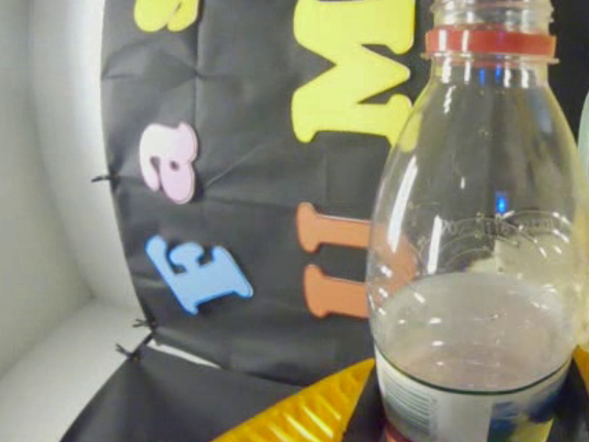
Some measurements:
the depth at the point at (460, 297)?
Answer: 9.0 centimetres
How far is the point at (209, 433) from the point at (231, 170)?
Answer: 86.2 centimetres
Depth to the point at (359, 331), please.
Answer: 112.5 centimetres
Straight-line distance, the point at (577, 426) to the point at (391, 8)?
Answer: 91.3 centimetres
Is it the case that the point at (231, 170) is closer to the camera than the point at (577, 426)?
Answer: no
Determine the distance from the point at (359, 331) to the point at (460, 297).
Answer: 108.6 centimetres
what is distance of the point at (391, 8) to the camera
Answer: 80.5 centimetres
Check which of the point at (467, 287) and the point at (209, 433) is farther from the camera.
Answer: the point at (209, 433)
